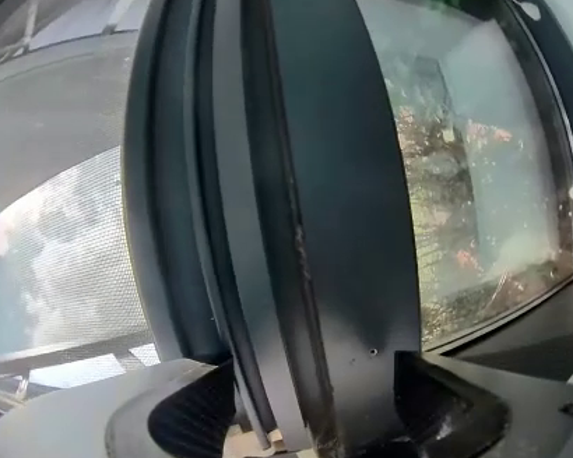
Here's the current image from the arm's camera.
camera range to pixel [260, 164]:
10.9 centimeters
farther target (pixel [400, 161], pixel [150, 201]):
pixel [400, 161]
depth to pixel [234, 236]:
8.2 centimeters
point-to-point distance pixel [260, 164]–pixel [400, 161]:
7.3 centimeters
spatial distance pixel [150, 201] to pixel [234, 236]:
3.7 centimeters
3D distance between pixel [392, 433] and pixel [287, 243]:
13.0 centimeters
